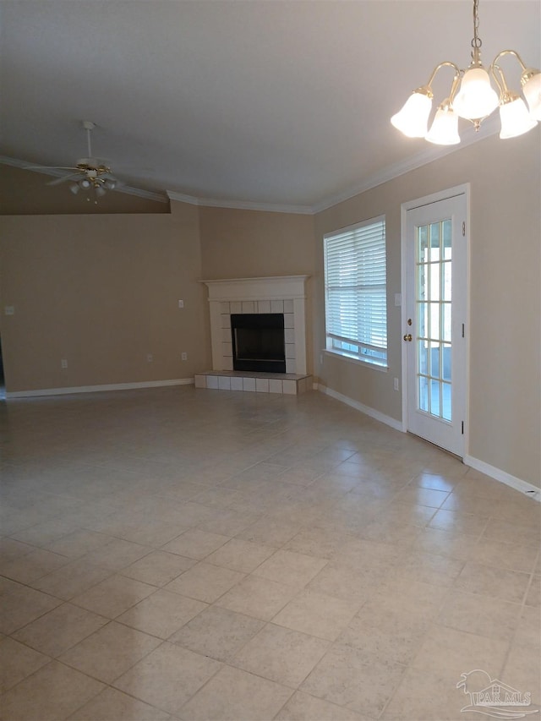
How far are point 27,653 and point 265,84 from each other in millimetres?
3224

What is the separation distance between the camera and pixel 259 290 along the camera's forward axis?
7.16 meters

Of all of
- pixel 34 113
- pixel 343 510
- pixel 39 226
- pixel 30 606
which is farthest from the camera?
pixel 39 226

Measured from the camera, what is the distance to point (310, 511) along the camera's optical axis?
3.12m

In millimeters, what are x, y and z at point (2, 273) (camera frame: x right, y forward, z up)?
(-3614, 6961, 1172)

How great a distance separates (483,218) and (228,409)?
3.49m

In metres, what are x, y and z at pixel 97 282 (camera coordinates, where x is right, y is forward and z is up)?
(-2.44, 7.29, 1.10)

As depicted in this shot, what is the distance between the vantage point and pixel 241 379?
7086mm

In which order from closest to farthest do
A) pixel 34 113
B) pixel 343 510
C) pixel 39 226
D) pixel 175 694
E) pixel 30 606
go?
pixel 175 694, pixel 30 606, pixel 343 510, pixel 34 113, pixel 39 226

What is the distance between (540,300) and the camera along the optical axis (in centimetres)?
297

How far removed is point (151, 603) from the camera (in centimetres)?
227

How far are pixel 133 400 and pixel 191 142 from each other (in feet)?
11.0

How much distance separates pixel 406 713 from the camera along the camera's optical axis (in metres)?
1.63

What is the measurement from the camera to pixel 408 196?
441cm

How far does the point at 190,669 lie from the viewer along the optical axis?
1866 millimetres

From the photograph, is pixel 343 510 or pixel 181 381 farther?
pixel 181 381

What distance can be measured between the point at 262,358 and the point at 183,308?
140 cm

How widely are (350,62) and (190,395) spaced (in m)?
4.83

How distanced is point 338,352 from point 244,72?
3.78 m

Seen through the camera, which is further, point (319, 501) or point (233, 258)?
point (233, 258)

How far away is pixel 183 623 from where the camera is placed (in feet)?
6.98

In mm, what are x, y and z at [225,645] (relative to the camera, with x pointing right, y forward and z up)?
(-174, 1985, -1094)

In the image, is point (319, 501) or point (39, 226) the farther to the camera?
point (39, 226)
